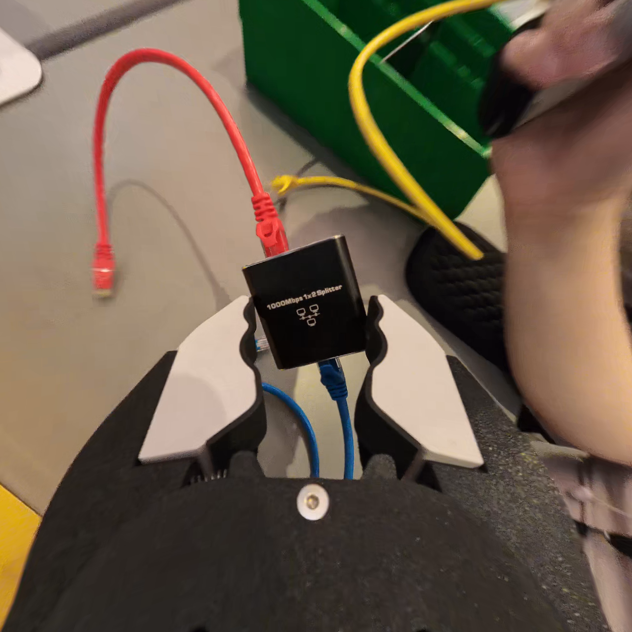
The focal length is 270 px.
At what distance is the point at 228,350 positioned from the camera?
91 mm

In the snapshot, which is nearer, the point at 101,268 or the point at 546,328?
the point at 101,268

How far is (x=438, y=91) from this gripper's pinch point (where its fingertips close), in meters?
0.40

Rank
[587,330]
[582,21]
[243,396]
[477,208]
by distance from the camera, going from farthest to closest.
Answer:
[477,208] → [587,330] → [582,21] → [243,396]

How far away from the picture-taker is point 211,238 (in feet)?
0.80

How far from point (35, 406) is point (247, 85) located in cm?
36.4

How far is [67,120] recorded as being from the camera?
236mm

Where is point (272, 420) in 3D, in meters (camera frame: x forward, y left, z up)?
(0.216, 0.036, -0.085)

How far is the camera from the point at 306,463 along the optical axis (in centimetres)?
21.4

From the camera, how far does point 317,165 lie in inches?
11.81

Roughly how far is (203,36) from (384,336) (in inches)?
16.47

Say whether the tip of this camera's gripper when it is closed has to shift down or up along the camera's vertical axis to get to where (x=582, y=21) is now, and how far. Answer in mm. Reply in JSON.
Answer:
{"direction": "up", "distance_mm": 113}

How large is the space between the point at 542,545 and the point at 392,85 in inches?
11.14

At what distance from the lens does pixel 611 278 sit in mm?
203

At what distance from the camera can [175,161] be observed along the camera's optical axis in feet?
0.83

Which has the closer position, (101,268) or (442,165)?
(101,268)

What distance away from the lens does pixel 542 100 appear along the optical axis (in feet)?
0.44

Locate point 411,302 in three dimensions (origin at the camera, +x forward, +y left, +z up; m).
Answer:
(0.285, -0.103, 0.014)

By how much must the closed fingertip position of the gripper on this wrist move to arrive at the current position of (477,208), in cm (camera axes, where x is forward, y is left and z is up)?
(20.8, -21.6, 13.5)

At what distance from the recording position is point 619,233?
1820mm

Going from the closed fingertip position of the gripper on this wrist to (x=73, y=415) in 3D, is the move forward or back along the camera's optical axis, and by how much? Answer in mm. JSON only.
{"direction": "forward", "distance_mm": 38}

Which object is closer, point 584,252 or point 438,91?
point 584,252

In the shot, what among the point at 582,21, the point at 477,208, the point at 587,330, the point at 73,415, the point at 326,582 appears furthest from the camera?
the point at 477,208

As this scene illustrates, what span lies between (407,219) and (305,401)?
23.8 cm

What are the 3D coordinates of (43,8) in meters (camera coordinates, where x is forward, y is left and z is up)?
(0.260, 0.267, 0.301)

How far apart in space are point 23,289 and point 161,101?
8.59 inches

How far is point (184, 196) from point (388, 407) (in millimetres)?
263
